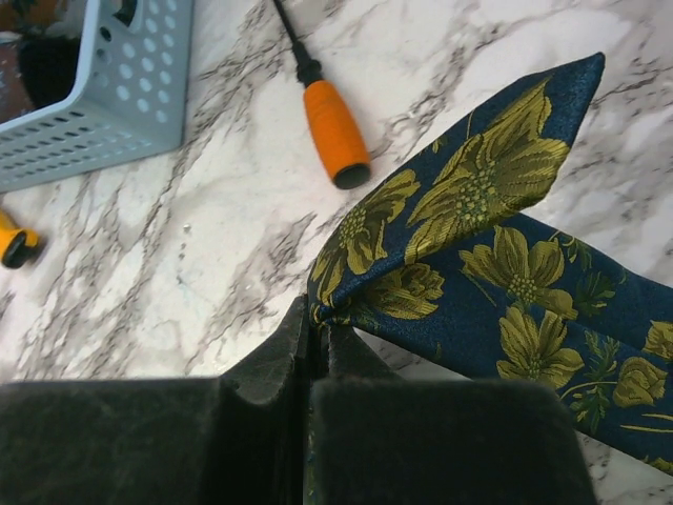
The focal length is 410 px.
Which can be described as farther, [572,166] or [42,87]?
[42,87]

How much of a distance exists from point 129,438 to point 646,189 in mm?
214

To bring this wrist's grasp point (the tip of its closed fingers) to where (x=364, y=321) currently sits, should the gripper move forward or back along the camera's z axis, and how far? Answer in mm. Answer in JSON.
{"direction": "back", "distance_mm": 33}

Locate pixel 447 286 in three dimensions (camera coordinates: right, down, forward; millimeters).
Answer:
(34, 10, 130)

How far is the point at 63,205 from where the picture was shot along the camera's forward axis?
1.165ft

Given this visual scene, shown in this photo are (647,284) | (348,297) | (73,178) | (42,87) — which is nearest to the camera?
(348,297)

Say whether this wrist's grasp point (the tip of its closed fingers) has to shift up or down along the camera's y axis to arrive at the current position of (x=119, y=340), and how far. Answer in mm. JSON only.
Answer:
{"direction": "down", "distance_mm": 43}

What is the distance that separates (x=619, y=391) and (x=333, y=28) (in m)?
0.247

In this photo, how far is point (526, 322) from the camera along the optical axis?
13.7cm

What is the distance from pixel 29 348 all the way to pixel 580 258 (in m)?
0.410

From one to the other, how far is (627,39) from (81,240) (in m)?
0.388

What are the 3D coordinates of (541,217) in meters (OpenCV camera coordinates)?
(0.095, -0.018, 0.194)

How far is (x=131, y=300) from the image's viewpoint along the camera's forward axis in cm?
30.2

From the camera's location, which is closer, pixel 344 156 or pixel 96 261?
pixel 344 156

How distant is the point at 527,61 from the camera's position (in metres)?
0.207

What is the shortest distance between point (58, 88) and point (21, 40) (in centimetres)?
3.7

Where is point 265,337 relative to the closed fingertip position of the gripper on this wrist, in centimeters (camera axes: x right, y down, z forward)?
(-3.9, 3.0, 10.0)

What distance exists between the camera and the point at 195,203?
0.950 feet

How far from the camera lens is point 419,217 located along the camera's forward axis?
0.100m

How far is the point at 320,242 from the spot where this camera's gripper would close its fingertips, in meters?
0.097

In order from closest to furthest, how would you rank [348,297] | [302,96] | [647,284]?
[348,297], [647,284], [302,96]

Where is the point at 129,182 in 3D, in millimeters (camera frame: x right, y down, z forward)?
(-166, -57, 323)

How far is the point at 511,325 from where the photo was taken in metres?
0.134

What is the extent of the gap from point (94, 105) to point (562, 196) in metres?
0.254

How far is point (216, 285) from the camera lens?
27.0 centimetres

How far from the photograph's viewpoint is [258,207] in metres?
0.265

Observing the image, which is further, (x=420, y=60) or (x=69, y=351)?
(x=69, y=351)
